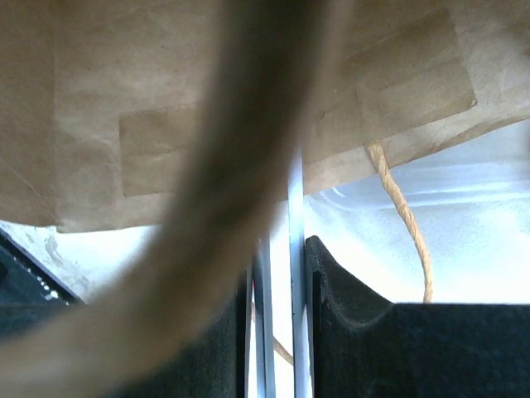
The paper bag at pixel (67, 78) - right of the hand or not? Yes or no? no
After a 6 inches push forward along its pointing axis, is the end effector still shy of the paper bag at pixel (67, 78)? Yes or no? no
